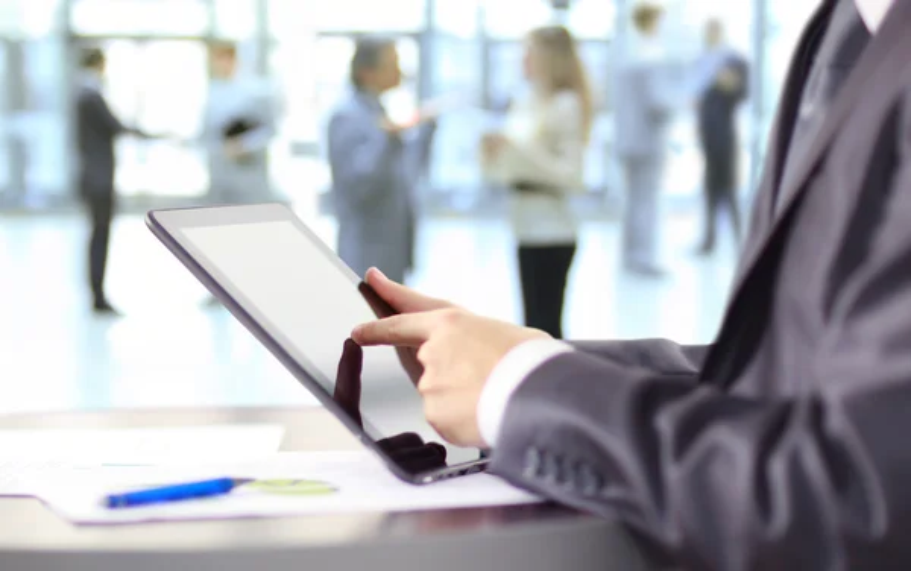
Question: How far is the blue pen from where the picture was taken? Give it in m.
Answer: 1.3 metres

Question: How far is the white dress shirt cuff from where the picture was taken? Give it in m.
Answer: 1.2 metres

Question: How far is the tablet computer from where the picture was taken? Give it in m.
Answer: 1.4 metres

